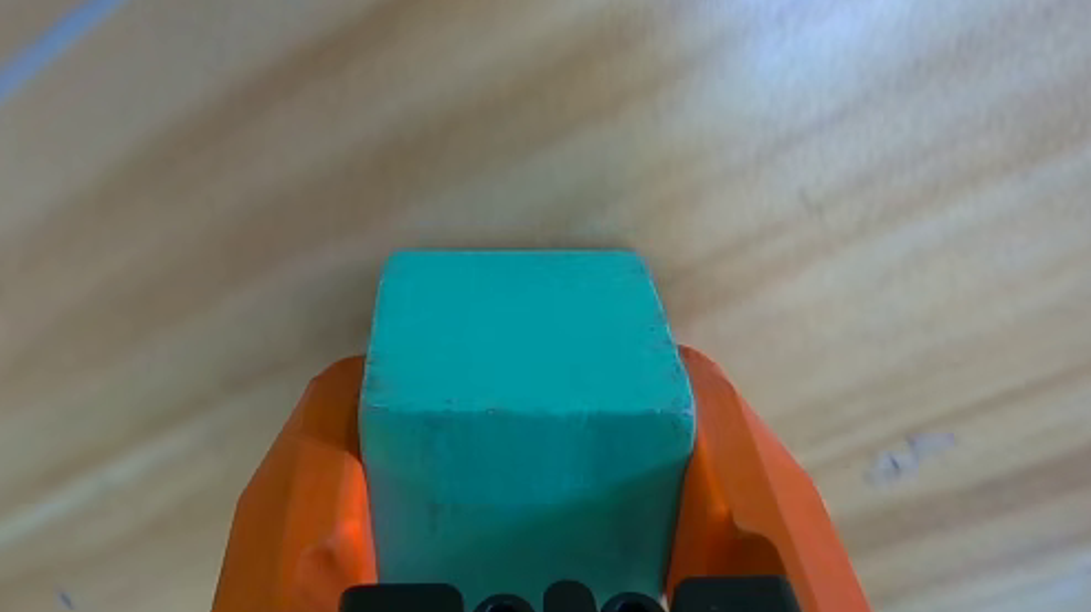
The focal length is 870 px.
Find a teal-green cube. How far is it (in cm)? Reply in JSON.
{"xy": [526, 392], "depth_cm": 10.9}
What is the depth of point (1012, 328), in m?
0.143
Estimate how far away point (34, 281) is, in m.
0.151
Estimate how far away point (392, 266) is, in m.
0.134
